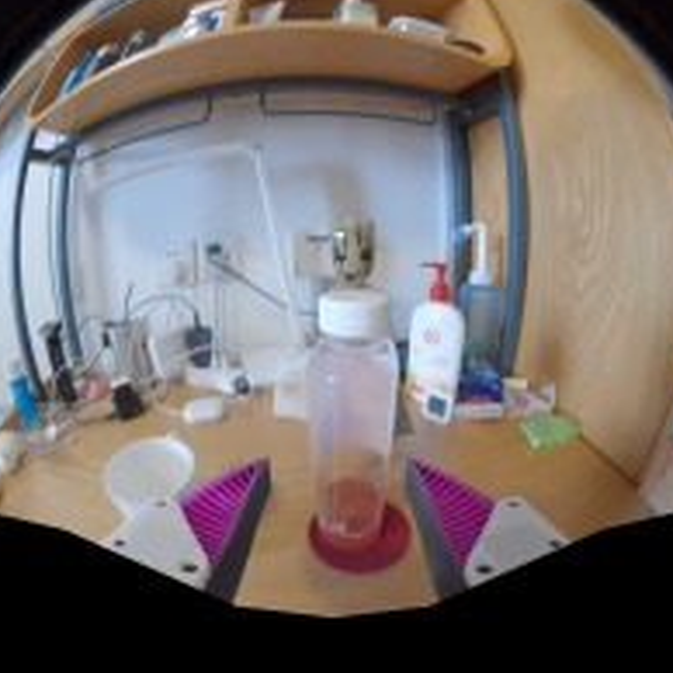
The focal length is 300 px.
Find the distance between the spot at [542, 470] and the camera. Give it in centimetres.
25.3
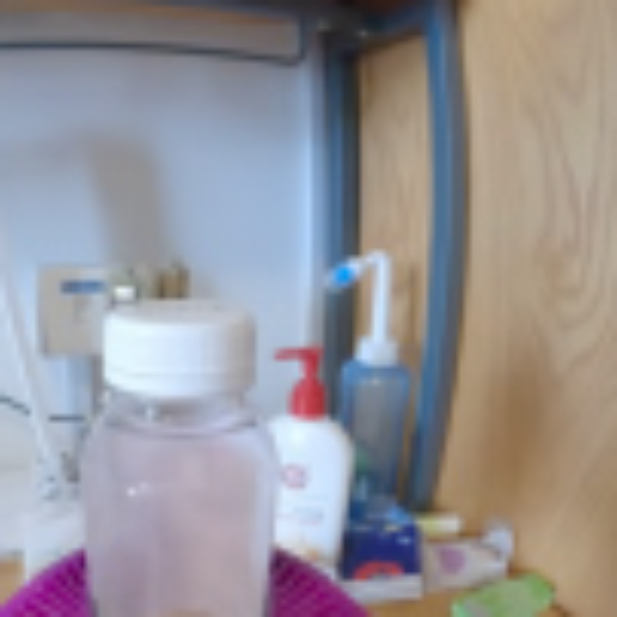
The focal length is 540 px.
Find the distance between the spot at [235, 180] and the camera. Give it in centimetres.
56.8
